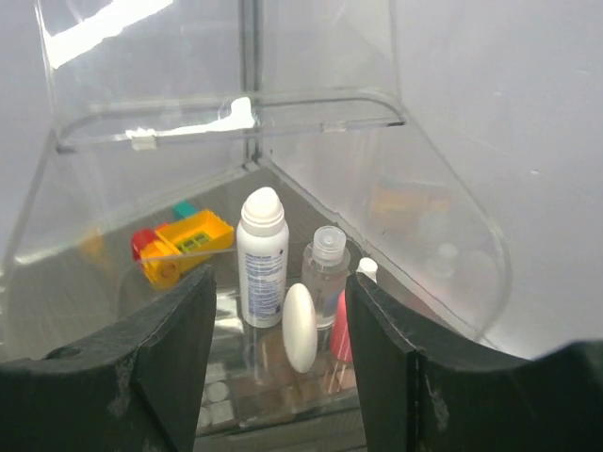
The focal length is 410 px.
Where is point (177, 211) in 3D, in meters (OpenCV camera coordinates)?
(-0.196, -0.023, 0.638)

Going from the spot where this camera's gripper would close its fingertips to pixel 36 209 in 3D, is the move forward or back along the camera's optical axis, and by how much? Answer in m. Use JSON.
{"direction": "forward", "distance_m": 0.068}

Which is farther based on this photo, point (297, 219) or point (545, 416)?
point (297, 219)

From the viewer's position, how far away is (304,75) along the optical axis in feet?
2.10

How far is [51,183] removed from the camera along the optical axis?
0.24 metres

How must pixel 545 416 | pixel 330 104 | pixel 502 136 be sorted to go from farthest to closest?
1. pixel 502 136
2. pixel 330 104
3. pixel 545 416

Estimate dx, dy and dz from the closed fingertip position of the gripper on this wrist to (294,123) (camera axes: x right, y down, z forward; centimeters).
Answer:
(0.3, -9.5, 15.2)

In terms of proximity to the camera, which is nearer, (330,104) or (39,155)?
(330,104)

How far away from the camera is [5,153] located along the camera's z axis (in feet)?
1.80

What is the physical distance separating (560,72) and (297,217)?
0.42 metres

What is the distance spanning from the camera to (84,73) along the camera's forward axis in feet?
0.85

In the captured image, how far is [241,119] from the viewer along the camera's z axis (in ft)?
0.97

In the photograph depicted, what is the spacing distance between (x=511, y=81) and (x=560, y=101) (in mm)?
49

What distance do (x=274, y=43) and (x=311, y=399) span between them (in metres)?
0.54

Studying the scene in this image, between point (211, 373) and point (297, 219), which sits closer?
point (211, 373)

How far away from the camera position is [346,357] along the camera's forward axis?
14.83 inches

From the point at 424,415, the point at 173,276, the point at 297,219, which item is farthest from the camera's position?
the point at 297,219

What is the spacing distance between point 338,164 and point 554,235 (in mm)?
325

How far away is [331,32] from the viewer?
1.835ft

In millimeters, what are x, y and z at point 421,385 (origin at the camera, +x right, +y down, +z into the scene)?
(20, 26, 67)

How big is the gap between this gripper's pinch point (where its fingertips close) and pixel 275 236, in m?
0.17

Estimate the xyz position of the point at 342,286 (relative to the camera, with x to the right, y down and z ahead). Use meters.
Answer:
(0.035, 0.053, 0.357)

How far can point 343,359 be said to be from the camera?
15.07 inches

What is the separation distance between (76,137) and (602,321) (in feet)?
1.67

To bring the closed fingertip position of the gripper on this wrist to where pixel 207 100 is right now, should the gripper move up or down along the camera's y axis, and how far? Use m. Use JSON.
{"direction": "up", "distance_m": 0.109}

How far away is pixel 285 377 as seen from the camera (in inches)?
16.11

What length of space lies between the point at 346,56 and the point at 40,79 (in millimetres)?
409
